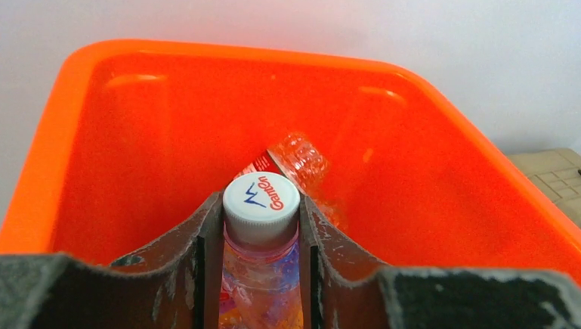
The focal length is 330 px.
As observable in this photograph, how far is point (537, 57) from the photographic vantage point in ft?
1.521

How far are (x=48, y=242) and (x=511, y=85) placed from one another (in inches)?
22.76

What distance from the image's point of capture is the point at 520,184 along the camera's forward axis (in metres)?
0.230

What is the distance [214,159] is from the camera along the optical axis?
1.052ft

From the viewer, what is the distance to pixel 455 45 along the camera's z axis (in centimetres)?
39.9

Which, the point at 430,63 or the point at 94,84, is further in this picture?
the point at 430,63

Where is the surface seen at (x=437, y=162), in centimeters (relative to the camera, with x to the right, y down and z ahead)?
(12.7, -0.2, 28.5)

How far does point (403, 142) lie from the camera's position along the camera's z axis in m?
0.320

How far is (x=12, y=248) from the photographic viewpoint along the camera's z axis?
4.73 inches

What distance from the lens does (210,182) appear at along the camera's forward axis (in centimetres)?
33.7

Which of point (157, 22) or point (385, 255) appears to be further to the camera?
point (385, 255)

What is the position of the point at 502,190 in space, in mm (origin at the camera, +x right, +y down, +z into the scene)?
(150, 18, 236)

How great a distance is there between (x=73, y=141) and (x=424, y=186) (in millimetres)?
270

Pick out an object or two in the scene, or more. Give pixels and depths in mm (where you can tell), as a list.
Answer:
- white cap (260, 199): 127 mm
- clear plastic bottle (260, 277)

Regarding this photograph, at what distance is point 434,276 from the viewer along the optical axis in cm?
3.5

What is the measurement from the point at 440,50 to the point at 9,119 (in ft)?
1.527

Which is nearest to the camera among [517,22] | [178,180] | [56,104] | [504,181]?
[56,104]

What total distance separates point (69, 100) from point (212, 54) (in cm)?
11.0
